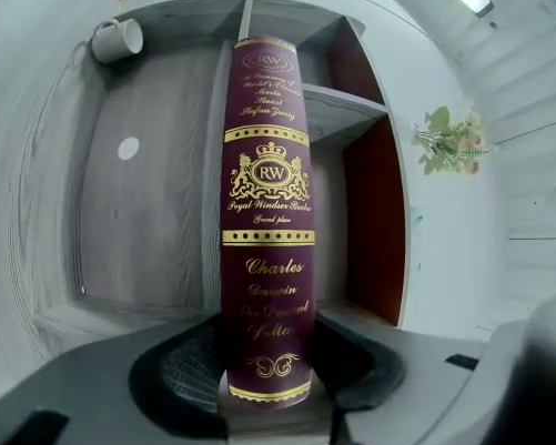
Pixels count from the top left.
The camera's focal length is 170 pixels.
Query: how far away is the spot at (392, 214) from the spot at (135, 307)
A. 44.8 cm B. 65.8 cm
Result: A
Query: Compute the depth of the spot at (196, 250) in camera coordinates.
A. 10.8 cm B. 26.2 cm C. 16.8 cm
Result: B
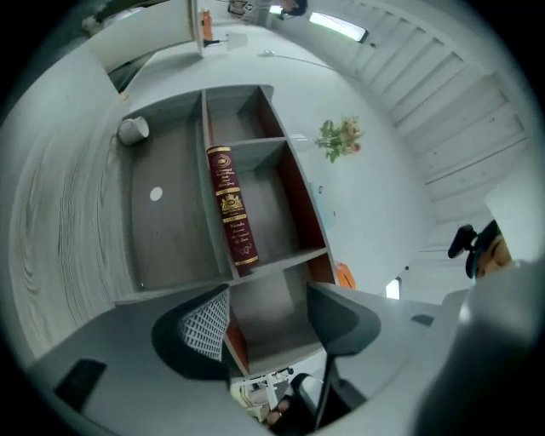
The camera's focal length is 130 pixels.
Query: how far away is the spot at (365, 139) from the spot at (208, 135)
A. 34.7 cm B. 21.3 cm C. 91.7 cm D. 56.4 cm
Result: C
Query: Compute the depth of the spot at (363, 249) in camera coordinates.
A. 10.9 cm B. 47.7 cm C. 22.8 cm
Result: B
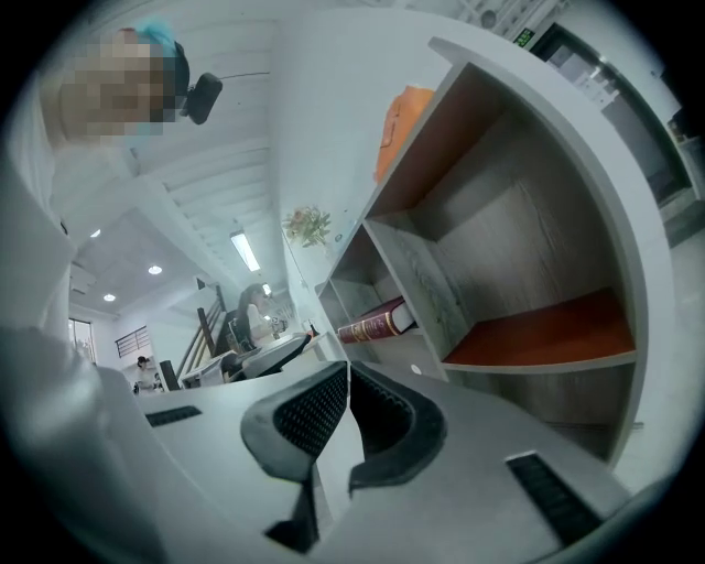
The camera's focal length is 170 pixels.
Query: how far away is the spot at (356, 366) from the spot at (323, 154)
A. 73.0 cm B. 276.5 cm C. 142.1 cm D. 538.0 cm
Result: A
Query: Compute the depth of the spot at (199, 328) in camera coordinates.
A. 556.4 cm B. 328.6 cm C. 1595.2 cm D. 942.1 cm
Result: B
